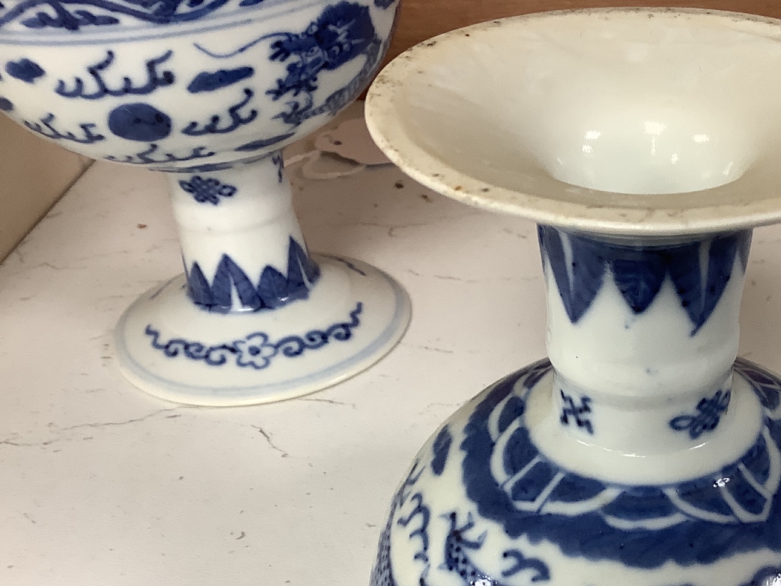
* **the flared foot of stem cup at x=262, y=340 measured length:** 5.9 cm
* **the porcelain stem at x=643, y=336 width estimate:** 2.5 cm
* **depth to the blue and white porcelain stem cup at x=643, y=455:** 24.9 cm
